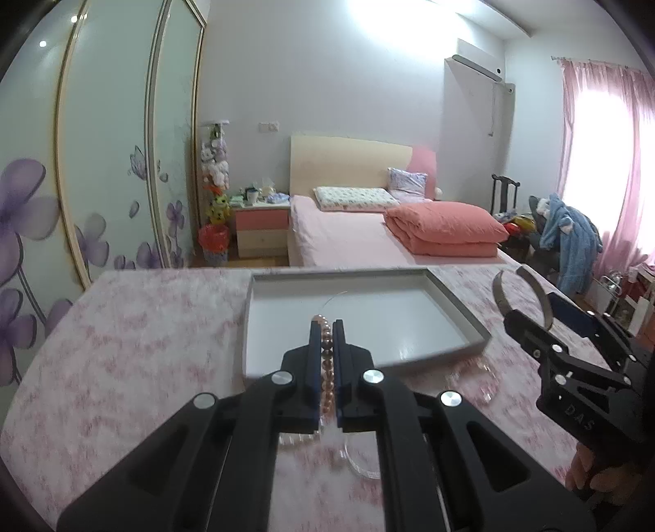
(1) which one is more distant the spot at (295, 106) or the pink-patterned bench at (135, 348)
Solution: The spot at (295, 106).
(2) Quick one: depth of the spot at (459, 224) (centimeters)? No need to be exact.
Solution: 127 cm.
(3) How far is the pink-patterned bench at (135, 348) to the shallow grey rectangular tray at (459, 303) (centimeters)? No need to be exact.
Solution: 49 cm.
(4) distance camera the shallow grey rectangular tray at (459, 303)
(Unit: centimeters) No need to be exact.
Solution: 36 cm.
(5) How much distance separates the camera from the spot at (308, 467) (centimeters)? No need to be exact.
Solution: 17 cm.
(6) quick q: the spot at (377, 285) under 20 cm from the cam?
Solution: Nope.
